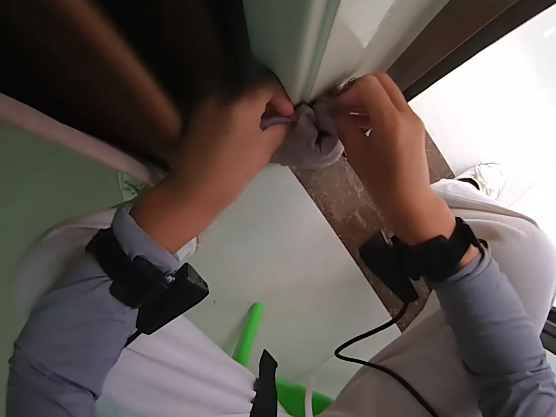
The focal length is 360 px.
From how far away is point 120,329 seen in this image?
25.1 cm

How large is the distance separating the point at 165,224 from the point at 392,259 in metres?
0.195

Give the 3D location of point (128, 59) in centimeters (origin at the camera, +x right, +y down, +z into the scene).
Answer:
(-6.1, -6.3, 13.0)

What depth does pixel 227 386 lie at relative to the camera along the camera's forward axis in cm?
35.0

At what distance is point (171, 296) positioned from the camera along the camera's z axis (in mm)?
280

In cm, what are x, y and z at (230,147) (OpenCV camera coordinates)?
(-3.3, -4.3, 24.6)

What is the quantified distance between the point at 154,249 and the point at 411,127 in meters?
0.204

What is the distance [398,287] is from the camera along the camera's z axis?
12.36 inches

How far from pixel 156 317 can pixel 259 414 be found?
0.180 meters

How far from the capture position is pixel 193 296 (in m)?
0.289

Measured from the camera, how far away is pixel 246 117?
24.2 cm

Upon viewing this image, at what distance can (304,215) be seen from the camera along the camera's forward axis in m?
0.723

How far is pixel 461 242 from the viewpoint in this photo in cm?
26.3

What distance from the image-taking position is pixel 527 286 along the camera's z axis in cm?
28.2

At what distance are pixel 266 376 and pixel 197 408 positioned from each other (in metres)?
0.137

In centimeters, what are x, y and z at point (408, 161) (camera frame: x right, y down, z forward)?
(9.6, -3.7, 25.2)
